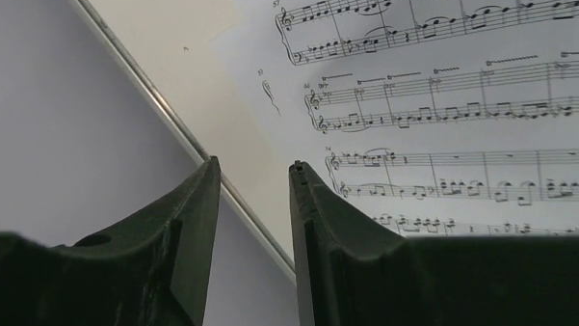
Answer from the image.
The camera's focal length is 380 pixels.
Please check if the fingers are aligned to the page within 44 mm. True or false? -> false
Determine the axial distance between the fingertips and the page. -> Roughly 52 mm ahead of the tips.
